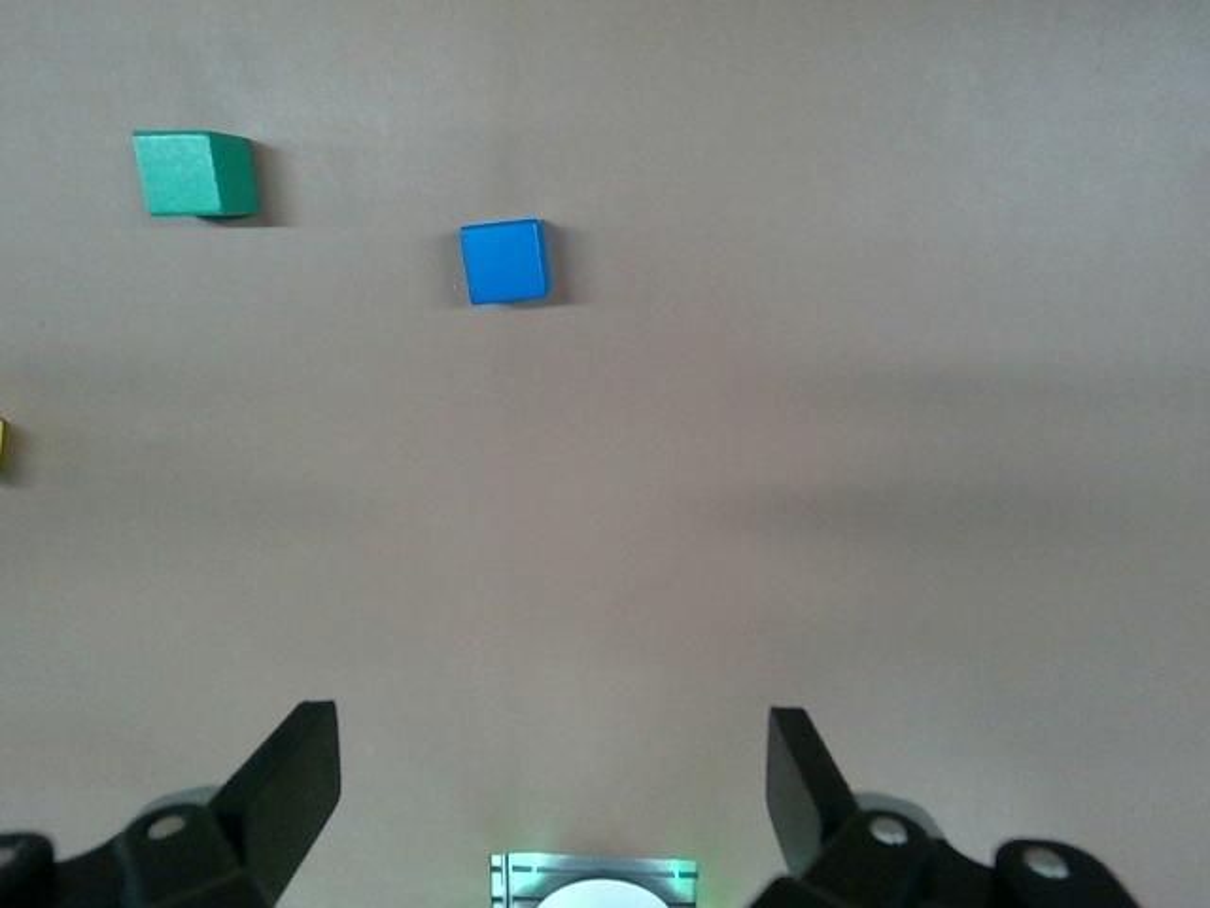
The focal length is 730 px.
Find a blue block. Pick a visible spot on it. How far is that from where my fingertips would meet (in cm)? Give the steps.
Where the fingertips would meet: pixel (561, 723), depth ≈ 16.4 cm
Blue block: pixel (501, 254), depth ≈ 46.8 cm
Ahead = object depth − fingertip depth = 46.8 − 16.4 = 30.4 cm
Right of the fingertips ≈ -5.8 cm
Down from the fingertips ≈ -18.9 cm
Distance = √(ahead² + right² + down²) = √(30.4² + (-5.8)² + (-18.9)²) = 36.3 cm
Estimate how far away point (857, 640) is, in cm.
60.3
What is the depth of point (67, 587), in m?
0.60
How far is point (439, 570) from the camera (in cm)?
58.8
